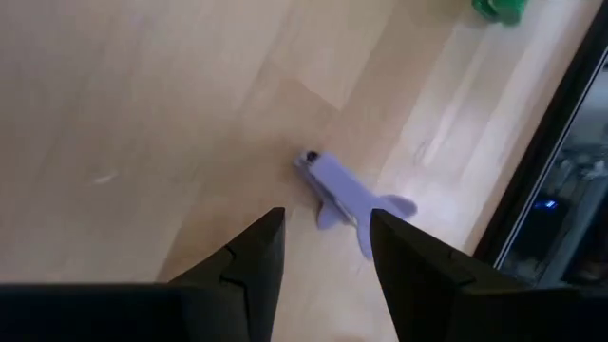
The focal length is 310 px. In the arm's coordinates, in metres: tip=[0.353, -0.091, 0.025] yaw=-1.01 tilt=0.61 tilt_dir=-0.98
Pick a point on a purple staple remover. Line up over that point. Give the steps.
Purple staple remover: at (347, 194)
Going straight down, the gripper lands at: (279, 190)
Gap right in the picture ≈ 0.020 m
Gap up in the picture ≈ 0.002 m
Picture right, in the arm's axes = (cos(yaw), sin(yaw)) = (cos(-1.01), sin(-1.01)) = (0.532, -0.847)
Picture up, in the arm's axes = (-sin(yaw), cos(yaw)) = (0.847, 0.532)
Move = gap right × picture right + gap up × picture up = 0.020 × (0.532, -0.847) + 0.002 × (0.847, 0.532) = (0.012, -0.016) m
New position = tip + move = (0.353, -0.091) + (0.012, -0.016) = (0.365, -0.107) m
Length of the move = √(0.012² + (-0.016)²) = 0.02000 m
Lined up to begin with (within 0.02 m)? 0.02000 ≥ 0.02, so no
